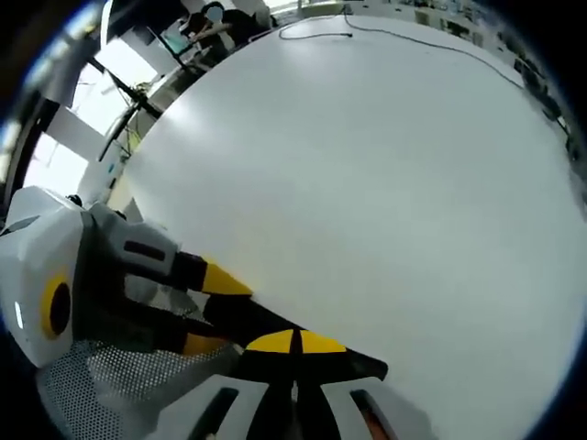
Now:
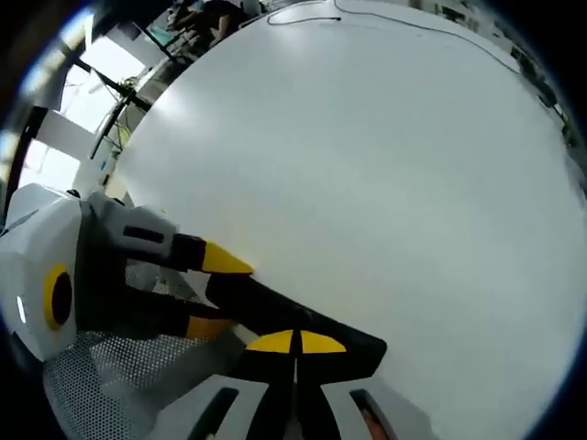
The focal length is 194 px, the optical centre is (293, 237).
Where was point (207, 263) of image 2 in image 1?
[207, 284]
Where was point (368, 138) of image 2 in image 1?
[375, 161]
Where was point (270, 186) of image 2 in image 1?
[275, 206]
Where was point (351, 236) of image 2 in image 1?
[355, 261]
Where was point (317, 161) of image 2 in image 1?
[324, 183]
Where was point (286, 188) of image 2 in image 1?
[291, 209]
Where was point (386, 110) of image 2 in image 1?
[394, 131]
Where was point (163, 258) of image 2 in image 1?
[164, 275]
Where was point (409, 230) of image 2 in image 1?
[413, 256]
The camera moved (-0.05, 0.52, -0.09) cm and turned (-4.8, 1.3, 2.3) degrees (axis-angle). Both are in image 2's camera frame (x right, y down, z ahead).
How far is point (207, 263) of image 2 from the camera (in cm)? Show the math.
Match in image 1: (207, 284)
Lens distortion: too large to triangulate
Estimated depth ~ 11.1 cm
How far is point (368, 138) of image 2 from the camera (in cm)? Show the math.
Match in image 1: (375, 161)
Lens distortion: too large to triangulate
Estimated depth ~ 15.2 cm
